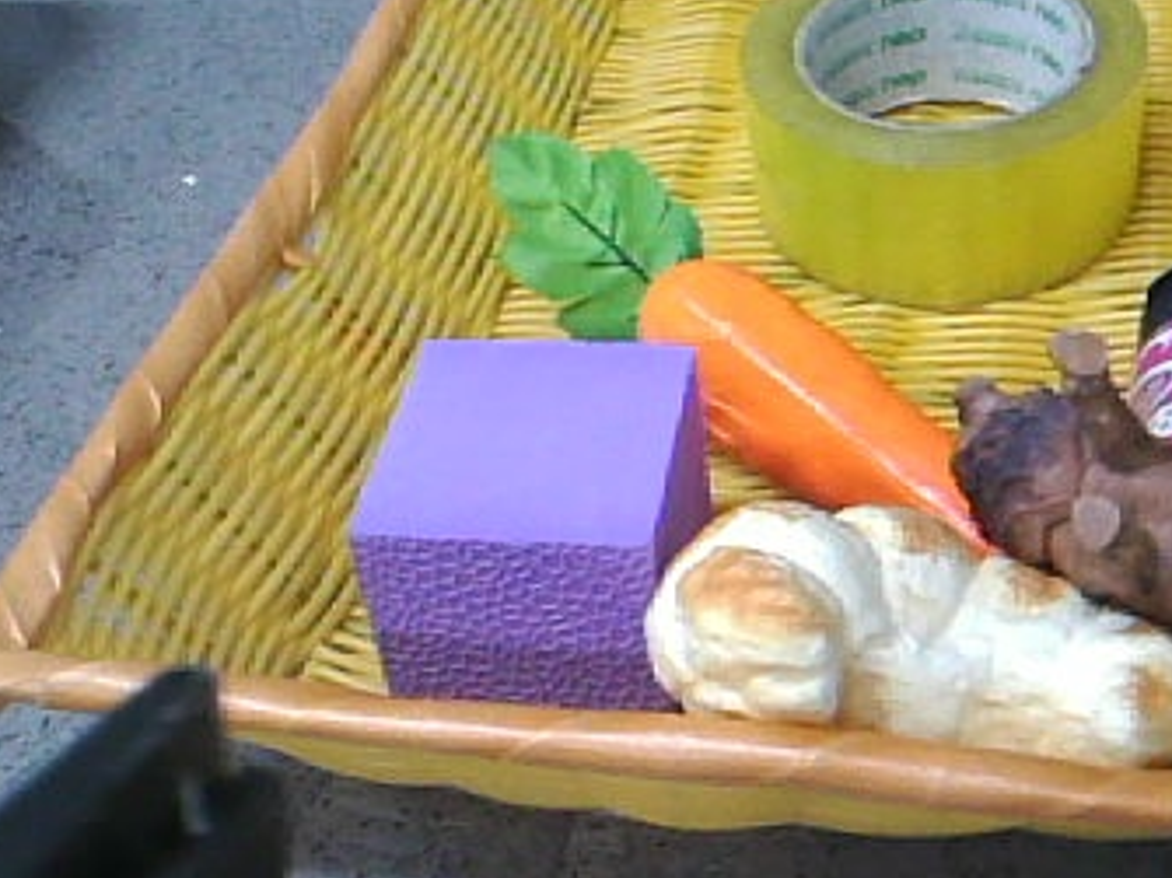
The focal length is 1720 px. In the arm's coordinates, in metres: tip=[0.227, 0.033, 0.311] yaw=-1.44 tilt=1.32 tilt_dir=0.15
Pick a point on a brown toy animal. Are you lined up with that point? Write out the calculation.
Brown toy animal: pixel (1149, 522)
Going straight down, the gripper lands: below the picture
Error right in the picture ≈ 0.064 m
Error up in the picture ≈ 0.155 m
Picture right, in the arm's axes = (cos(yaw), sin(yaw)) = (cos(-1.44), sin(-1.44)) = (0.130, -0.991)
Picture up, in the arm's axes = (-sin(yaw), cos(yaw)) = (0.991, 0.130)
Move = error right * picture right + error up * picture up = 0.064 * (0.130, -0.991) + 0.155 * (0.991, 0.130) = (0.162, -0.043) m
Target = tip + move = (0.227, 0.033) + (0.162, -0.043) = (0.389, -0.010) m
Distance to move = sqrt(0.162^2 + (-0.043)^2) = 0.168 m
Lined up (within 0.02 m)? 0.168 >= 0.02, so no
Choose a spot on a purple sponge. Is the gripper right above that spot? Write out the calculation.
Purple sponge: pixel (537, 487)
Going straight down, the gripper lands: below the picture
Error right in the picture ≈ -0.049 m
Error up in the picture ≈ 0.175 m
Picture right, in the arm's axes = (cos(yaw), sin(yaw)) = (cos(-1.44), sin(-1.44)) = (0.130, -0.991)
Picture up, in the arm's axes = (-sin(yaw), cos(yaw)) = (0.991, 0.130)
Move = error right * picture right + error up * picture up = -0.049 * (0.130, -0.991) + 0.175 * (0.991, 0.130) = (0.167, 0.071) m
Target = tip + move = (0.227, 0.033) + (0.167, 0.071) = (0.394, 0.104) m
Distance to move = sqrt(0.167^2 + 0.071^2) = 0.181 m
Lined up (within 0.02 m)? 0.181 >= 0.02, so no
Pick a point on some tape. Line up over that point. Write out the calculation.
Tape: pixel (907, 204)
Going straight down, the gripper lands: below the picture
Error right in the picture ≈ 0.035 m
Error up in the picture ≈ 0.307 m
Picture right, in the arm's axes = (cos(yaw), sin(yaw)) = (cos(-1.44), sin(-1.44)) = (0.130, -0.991)
Picture up, in the arm's axes = (-sin(yaw), cos(yaw)) = (0.991, 0.130)
Move = error right * picture right + error up * picture up = 0.035 * (0.130, -0.991) + 0.307 * (0.991, 0.130) = (0.309, 0.005) m
Target = tip + move = (0.227, 0.033) + (0.309, 0.005) = (0.536, 0.038) m
Distance to move = sqrt(0.309^2 + 0.005^2) = 0.309 m
Already lined up (within 0.02 m)? 0.309 >= 0.02, so no
